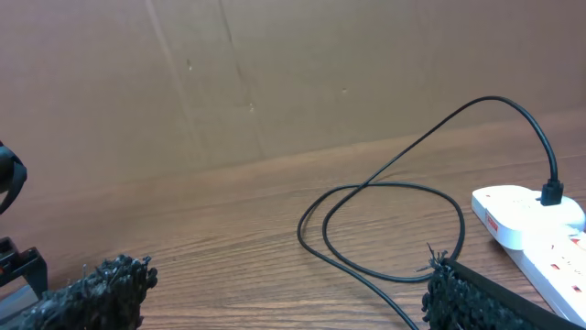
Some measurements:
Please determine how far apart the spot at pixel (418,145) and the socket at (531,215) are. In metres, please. 0.300 m.
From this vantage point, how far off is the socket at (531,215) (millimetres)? 261 mm.
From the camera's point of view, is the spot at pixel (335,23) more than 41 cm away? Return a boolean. True
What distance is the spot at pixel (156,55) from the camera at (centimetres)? 59.7 cm.
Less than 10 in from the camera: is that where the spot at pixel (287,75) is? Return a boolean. False
